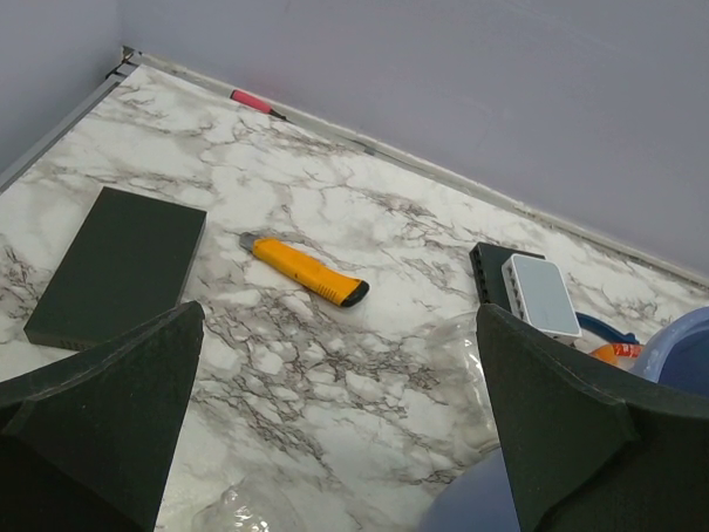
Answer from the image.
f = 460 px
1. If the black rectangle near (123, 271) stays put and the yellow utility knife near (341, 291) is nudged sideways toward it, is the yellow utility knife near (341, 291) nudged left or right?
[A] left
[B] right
[A] left
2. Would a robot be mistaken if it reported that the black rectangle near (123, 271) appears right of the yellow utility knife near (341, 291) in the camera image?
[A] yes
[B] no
[A] yes
